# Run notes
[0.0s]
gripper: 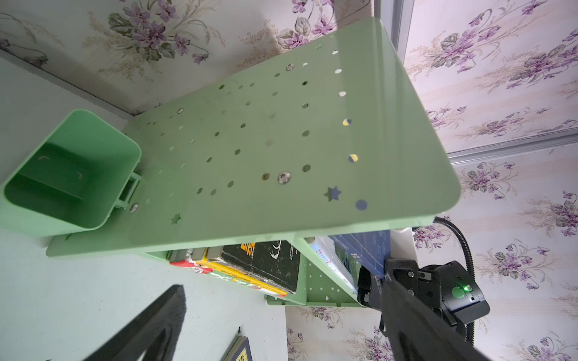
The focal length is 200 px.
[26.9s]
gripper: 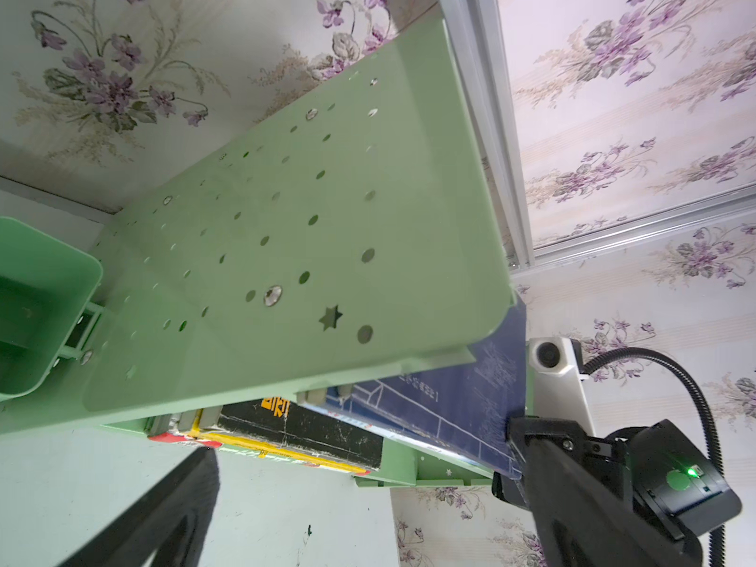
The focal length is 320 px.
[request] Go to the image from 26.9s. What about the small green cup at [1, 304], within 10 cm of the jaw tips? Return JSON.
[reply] {"result": false}
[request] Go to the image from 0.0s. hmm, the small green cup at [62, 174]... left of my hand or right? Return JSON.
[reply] {"result": "left"}
